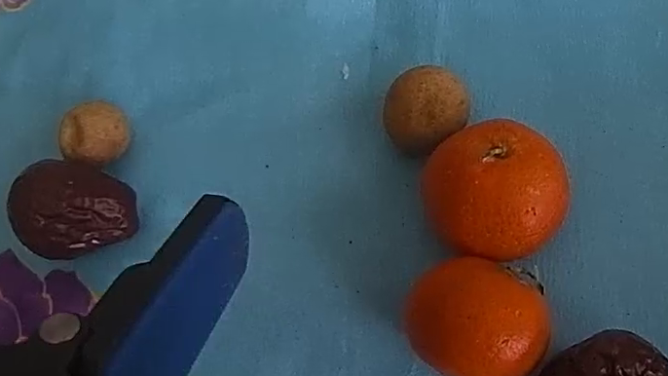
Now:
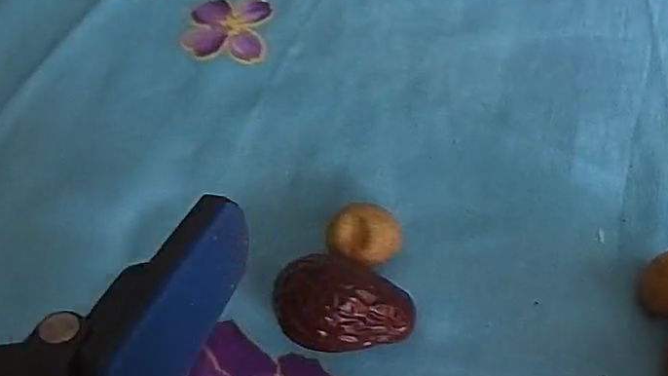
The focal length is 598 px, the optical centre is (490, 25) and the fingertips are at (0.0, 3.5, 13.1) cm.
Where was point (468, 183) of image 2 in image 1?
[198, 52]
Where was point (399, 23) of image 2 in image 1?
out of view
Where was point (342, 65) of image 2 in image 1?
out of view
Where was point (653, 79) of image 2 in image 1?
out of view
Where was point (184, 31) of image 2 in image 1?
out of view
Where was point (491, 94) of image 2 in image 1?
out of view
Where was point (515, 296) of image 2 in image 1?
[244, 161]
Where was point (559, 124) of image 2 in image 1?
out of view
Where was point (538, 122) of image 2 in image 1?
out of view
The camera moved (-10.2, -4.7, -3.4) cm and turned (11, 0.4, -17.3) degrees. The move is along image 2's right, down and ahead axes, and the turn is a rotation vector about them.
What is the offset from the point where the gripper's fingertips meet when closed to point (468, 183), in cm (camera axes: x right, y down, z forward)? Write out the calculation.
Same point in image 1: (198, 52)
Lens distortion: too large to triangulate
Depth ≈ 22.6 cm
Right of the camera = (x - centre x) · depth / focal length = (468 - 490) · 22.6 / 598 = -0.8 cm
Down from the camera = (y - centre y) · depth / focal length = (183 - 25) · 22.6 / 598 = 6.0 cm
Offset = (right, down, depth) - fingertips = (-0.8, 6.0, 22.6) - (0.0, 3.5, 13.1) = (-0.8, 2.5, 9.5) cm
Would closing now pinch that exact spot? no
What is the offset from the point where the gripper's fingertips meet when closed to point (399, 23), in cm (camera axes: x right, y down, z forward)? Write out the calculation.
Same point in image 1: out of view, so can't triangulate
Depth ≈ 27.5 cm
Right of the camera = (x - centre x) · depth / focal length = (399 - 490) · 27.5 / 598 = -4.2 cm
Down from the camera = (y - centre y) · depth / focal length = (23 - 25) · 27.5 / 598 = -0.1 cm
Offset = (right, down, depth) - fingertips = (-4.2, -0.1, 27.5) - (0.0, 3.5, 13.1) = (-4.2, -3.6, 14.4) cm
Would closing now pinch that exact spot? no
